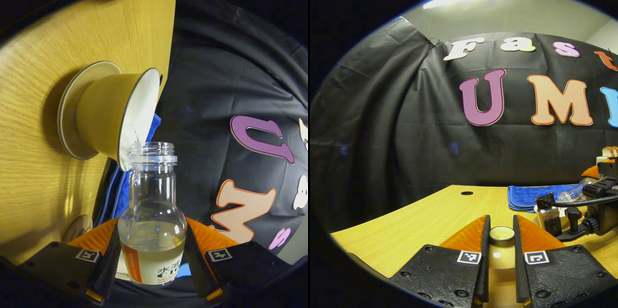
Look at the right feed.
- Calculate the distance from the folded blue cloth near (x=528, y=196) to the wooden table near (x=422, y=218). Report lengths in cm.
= 33.9
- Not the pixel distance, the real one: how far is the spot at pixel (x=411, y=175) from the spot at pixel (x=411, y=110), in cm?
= 38.2
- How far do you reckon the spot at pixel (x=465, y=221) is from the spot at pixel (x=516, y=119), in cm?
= 53.8
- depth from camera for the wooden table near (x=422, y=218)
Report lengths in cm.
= 32.1
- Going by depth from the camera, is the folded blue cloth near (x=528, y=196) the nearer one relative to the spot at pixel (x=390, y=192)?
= yes
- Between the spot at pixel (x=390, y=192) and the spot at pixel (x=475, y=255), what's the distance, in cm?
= 69.3
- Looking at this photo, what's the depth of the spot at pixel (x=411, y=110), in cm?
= 67.6
